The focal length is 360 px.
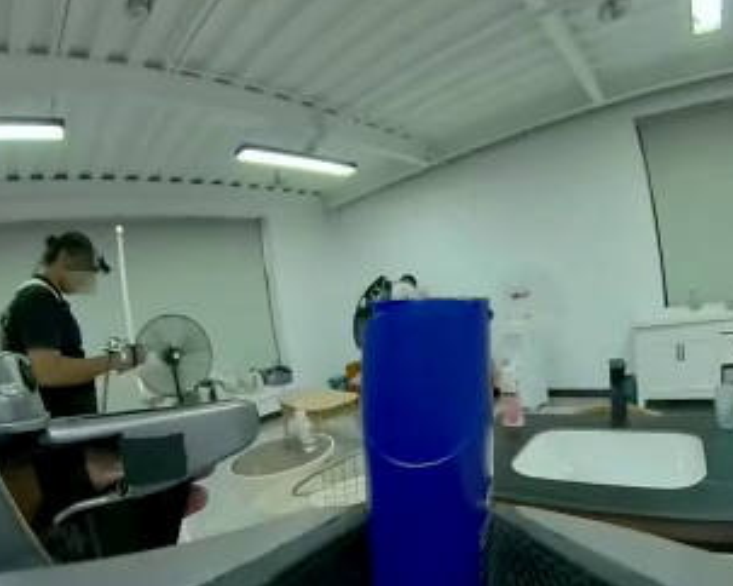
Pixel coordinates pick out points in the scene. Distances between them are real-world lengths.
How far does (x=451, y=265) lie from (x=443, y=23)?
8.199ft

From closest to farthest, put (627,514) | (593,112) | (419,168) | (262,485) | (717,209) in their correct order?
(627,514) < (262,485) < (717,209) < (593,112) < (419,168)

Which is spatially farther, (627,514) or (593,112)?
(593,112)

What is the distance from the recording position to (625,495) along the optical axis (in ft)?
1.647

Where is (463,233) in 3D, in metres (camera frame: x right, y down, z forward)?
(1.041, -0.663, 3.885)

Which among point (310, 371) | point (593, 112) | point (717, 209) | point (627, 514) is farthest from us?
point (310, 371)

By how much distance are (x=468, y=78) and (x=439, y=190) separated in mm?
1518

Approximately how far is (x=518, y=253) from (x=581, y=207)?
0.762m

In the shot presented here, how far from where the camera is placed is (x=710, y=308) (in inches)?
82.83

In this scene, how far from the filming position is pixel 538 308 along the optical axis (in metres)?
3.264

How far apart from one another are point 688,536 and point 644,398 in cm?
244.3

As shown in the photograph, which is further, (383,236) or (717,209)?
(383,236)

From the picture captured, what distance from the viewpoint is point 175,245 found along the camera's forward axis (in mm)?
4177

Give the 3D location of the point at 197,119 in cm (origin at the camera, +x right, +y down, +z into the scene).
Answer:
(-141.0, -141.4, 285.8)

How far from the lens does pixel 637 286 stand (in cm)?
261.3

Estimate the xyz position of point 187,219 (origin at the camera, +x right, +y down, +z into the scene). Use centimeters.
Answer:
(-213.0, -88.6, 427.2)

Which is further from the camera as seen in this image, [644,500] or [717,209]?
[717,209]

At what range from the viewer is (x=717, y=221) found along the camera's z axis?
211.5 centimetres

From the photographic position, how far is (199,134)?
3.096m

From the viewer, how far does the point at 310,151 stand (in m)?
3.689

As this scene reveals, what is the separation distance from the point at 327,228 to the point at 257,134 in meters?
2.147

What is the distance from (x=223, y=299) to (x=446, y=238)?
275.7 cm

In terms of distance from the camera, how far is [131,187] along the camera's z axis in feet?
12.143
